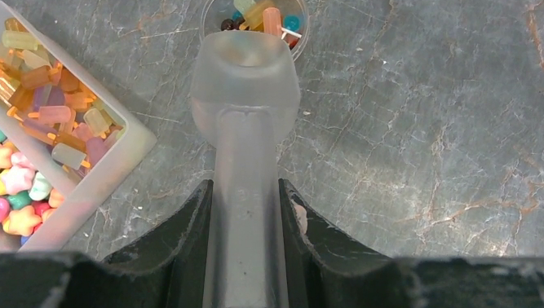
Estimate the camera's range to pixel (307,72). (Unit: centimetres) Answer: 30.7 cm
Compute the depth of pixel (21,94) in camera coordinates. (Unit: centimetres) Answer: 28.3 cm
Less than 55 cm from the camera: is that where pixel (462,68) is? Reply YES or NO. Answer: YES
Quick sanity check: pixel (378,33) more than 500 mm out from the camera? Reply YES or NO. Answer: NO
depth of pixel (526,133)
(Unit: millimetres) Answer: 291 mm
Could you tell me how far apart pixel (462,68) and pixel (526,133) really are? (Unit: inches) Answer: 2.8 in
